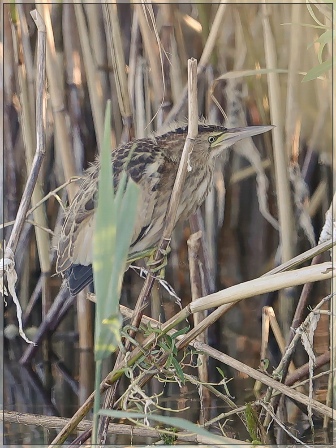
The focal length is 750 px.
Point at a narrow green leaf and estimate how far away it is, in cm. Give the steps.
Position in the image: (170, 422)
Opposite edges: (101, 409), (245, 445)
Apparent span = sqrt((245 - 101)^2 + (445 - 409)^2) = 148 px
Real span ≈ 12.5 cm
Depth = focal length * real span / apparent span = 750 * 12.5 / 148 = 63.3 cm
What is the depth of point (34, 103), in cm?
78.4
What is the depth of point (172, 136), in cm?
76.2
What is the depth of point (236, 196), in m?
0.795
